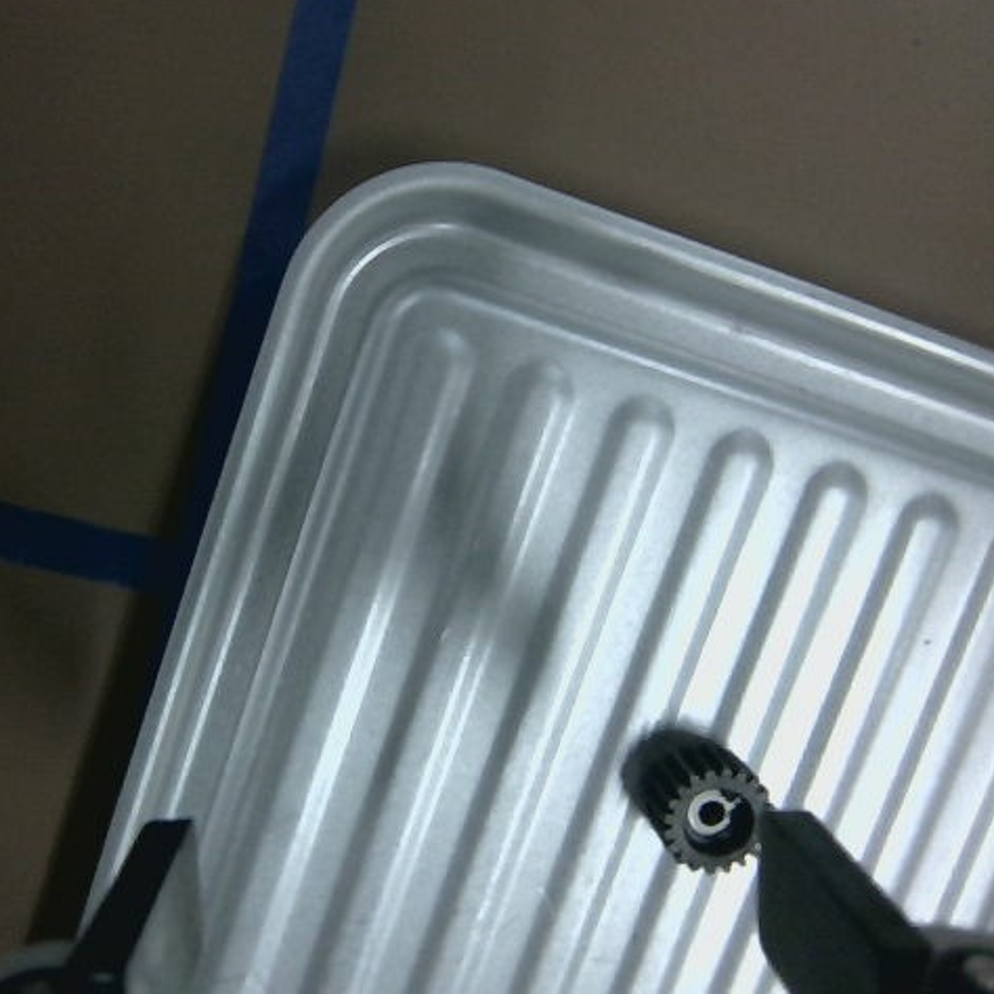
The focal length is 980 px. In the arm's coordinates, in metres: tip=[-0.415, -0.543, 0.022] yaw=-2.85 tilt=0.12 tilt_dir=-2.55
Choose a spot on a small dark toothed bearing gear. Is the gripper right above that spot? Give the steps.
Small dark toothed bearing gear: pixel (697, 793)
Spot straight below the gripper: (449, 788)
Gap right in the image ~ 0.044 m
Gap up in the image ~ 0.000 m
Image right, in the arm's axes = (cos(yaw), sin(yaw)) = (cos(-2.85), sin(-2.85)) = (-0.958, -0.287)
Image up, in the arm's axes = (-sin(yaw), cos(yaw)) = (0.287, -0.958)
Move = gap right * image right + gap up * image up = 0.044 * (-0.958, -0.287) + 0.000 * (0.287, -0.958) = (-0.042, -0.013) m
Target = tip + move = (-0.415, -0.543) + (-0.042, -0.013) = (-0.457, -0.556) m
Distance to move = sqrt((-0.042)**2 + (-0.013)**2) = 0.044 m
Lined up (within 0.02 m)? 0.044 >= 0.02, so no
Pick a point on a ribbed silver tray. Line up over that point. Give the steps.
Ribbed silver tray: pixel (579, 479)
Spot straight below the gripper: (449, 788)
Gap right in the image ~ 0.024 m
Gap up in the image ~ 0.059 m
Image right, in the arm's axes = (cos(yaw), sin(yaw)) = (cos(-2.85), sin(-2.85)) = (-0.958, -0.287)
Image up, in the arm's axes = (-sin(yaw), cos(yaw)) = (0.287, -0.958)
Move = gap right * image right + gap up * image up = 0.024 * (-0.958, -0.287) + 0.059 * (0.287, -0.958) = (-0.006, -0.063) m
Target = tip + move = (-0.415, -0.543) + (-0.006, -0.063) = (-0.421, -0.606) m
Distance to move = sqrt((-0.006)**2 + (-0.063)**2) = 0.063 m
Lined up already (within 0.02 m)? 0.063 >= 0.02, so no
